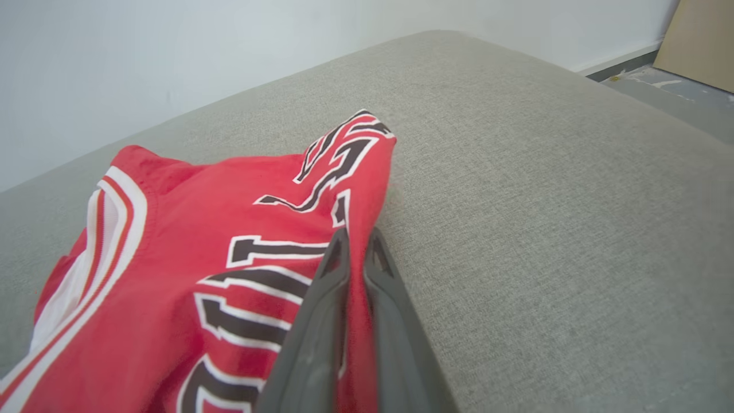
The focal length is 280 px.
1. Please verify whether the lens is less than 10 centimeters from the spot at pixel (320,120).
Nope
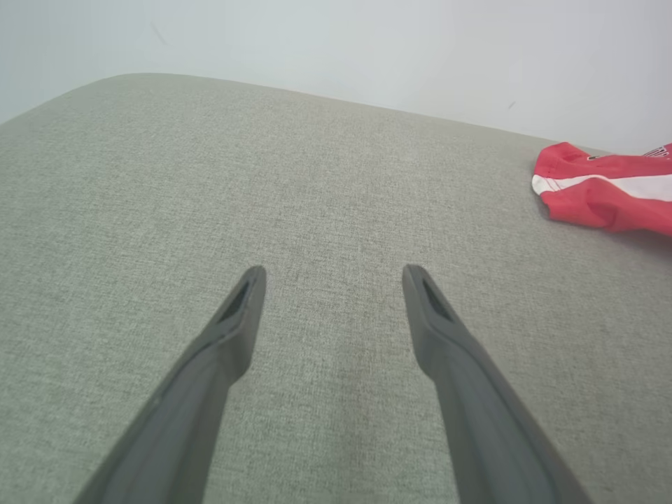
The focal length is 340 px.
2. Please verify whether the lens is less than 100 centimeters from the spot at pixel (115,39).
Yep
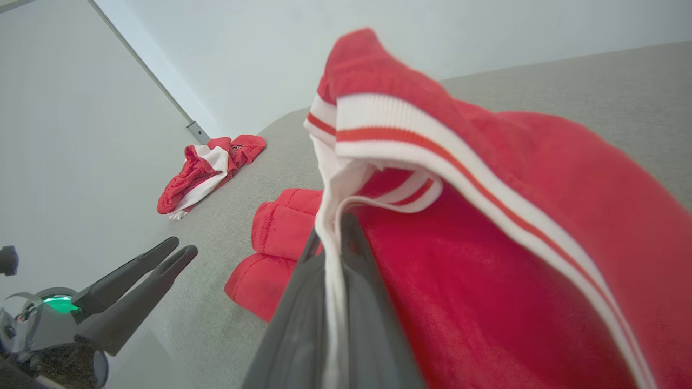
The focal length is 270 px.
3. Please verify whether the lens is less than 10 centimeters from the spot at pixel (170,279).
Nope
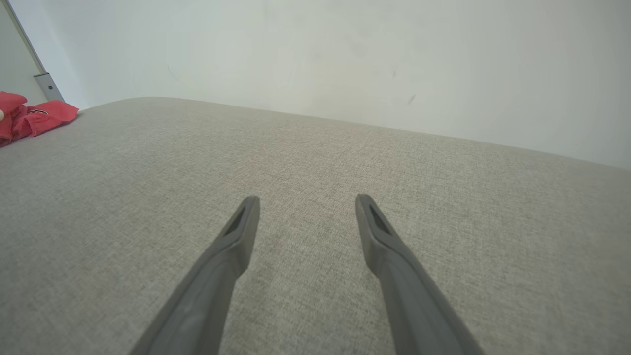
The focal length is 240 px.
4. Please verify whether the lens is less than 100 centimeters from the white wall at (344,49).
Yep
